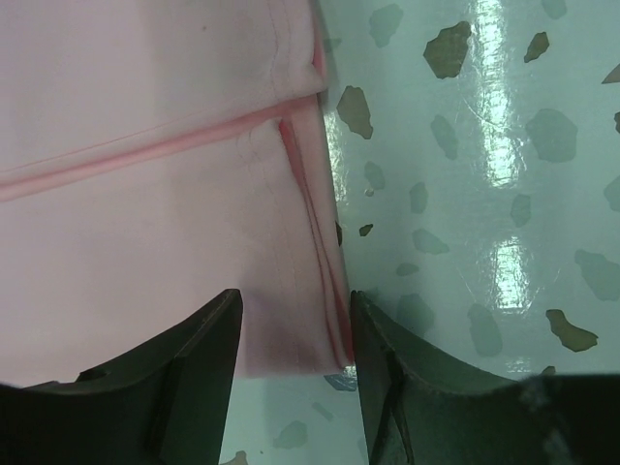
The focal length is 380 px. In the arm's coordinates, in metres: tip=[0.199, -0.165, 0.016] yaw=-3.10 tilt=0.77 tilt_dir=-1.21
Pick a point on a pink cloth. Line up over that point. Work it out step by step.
Pink cloth: pixel (167, 181)
Where the gripper would land: (302, 292)
Gap right in the image ~ -0.062 m
Gap up in the image ~ 0.046 m
Image right, in the arm's axes = (cos(yaw), sin(yaw)) = (cos(-3.10), sin(-3.10)) = (-0.999, -0.042)
Image up, in the arm's axes = (-sin(yaw), cos(yaw)) = (0.042, -0.999)
Move = gap right * image right + gap up * image up = -0.062 * (-0.999, -0.042) + 0.046 * (0.042, -0.999) = (0.064, -0.043) m
Goal = tip + move = (0.199, -0.165) + (0.064, -0.043) = (0.263, -0.208) m
Length of the move = sqrt(0.064**2 + (-0.043)**2) = 0.077 m
Lined up before moving (within 0.02 m)? 0.077 >= 0.02, so no
